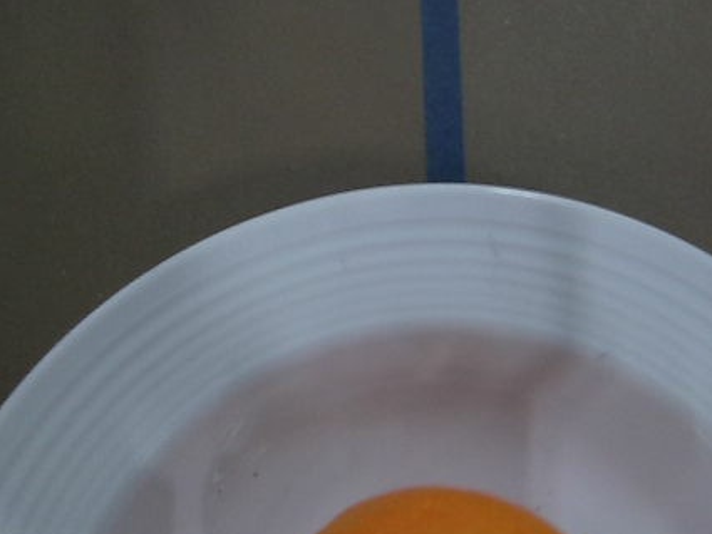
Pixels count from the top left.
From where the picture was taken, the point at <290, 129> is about 20.2cm away.
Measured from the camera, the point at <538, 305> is 16.9cm away.
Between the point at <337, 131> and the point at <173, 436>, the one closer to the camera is the point at <173, 436>.
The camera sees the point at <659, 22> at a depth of 20.3cm.
